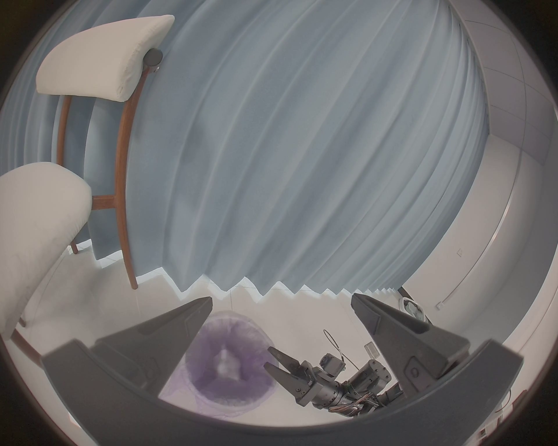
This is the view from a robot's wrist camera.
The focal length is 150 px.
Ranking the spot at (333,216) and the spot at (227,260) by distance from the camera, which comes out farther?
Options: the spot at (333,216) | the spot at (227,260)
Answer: the spot at (333,216)
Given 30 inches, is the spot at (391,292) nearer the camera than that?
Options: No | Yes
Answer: No
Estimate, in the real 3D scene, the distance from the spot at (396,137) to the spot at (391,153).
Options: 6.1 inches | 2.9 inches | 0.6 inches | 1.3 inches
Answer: 2.9 inches
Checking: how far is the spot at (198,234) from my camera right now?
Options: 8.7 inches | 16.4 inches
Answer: 16.4 inches
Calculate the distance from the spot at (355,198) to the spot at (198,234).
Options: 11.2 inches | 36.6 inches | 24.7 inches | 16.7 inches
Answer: 24.7 inches
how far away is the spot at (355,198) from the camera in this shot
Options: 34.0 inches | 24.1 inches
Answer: 24.1 inches
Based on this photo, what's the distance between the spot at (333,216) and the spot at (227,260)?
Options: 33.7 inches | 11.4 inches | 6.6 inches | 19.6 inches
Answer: 19.6 inches
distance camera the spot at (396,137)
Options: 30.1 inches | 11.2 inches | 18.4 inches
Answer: 18.4 inches
